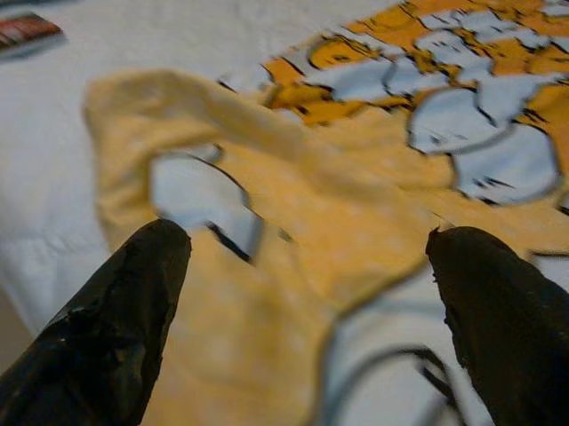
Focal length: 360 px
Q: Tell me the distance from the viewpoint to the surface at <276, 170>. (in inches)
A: 12.0 inches
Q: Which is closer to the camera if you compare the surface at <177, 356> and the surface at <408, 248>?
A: The surface at <177, 356>
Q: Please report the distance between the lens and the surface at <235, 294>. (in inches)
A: 7.6 inches
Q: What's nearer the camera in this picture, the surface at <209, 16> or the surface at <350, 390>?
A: The surface at <350, 390>
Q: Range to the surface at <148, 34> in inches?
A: 26.4 inches
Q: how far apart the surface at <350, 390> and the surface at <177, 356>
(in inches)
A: 3.6 inches
